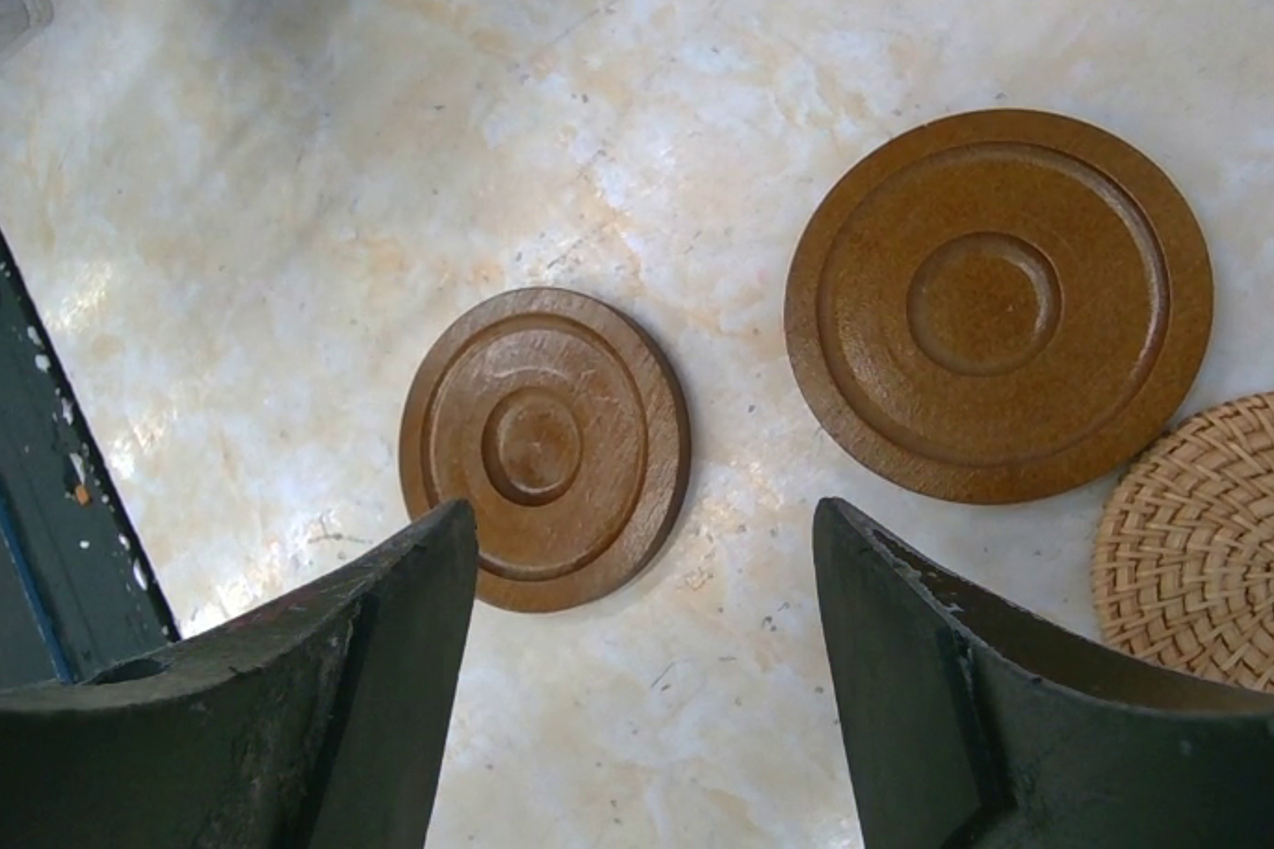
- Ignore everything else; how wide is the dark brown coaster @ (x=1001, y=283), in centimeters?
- About 11 centimeters.
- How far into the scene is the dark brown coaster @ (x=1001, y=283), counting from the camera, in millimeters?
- About 223 millimeters.
